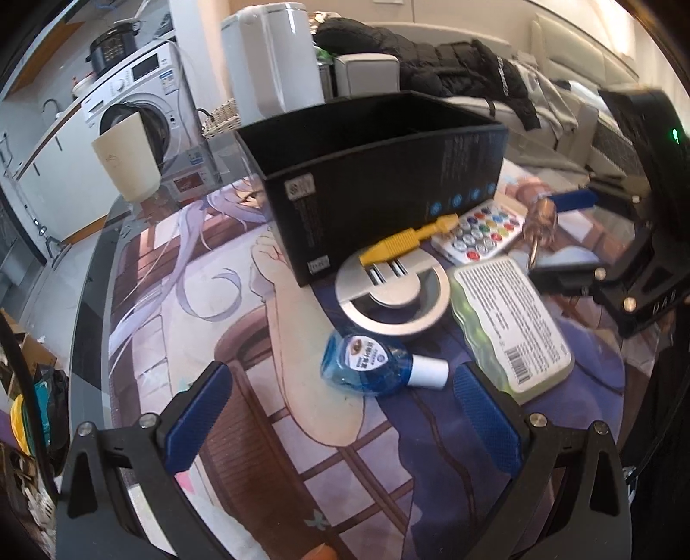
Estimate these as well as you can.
> Distance of the surface at column 368, row 98 from the lens? Roughly is fine.
195 millimetres
> I need the actual distance from the surface at column 165, row 95 to the surface at column 203, row 453, not the on-screen one. Roughly is fine.
1286 millimetres
> When you look at this photo, can you tell me which of the two, the surface at column 381, row 225 or the surface at column 363, row 365, is positioned farther away from the camera that took it?
the surface at column 381, row 225
> Is it the case that the surface at column 165, row 95 lies farther from the camera than the surface at column 508, row 222? (yes/no)
yes
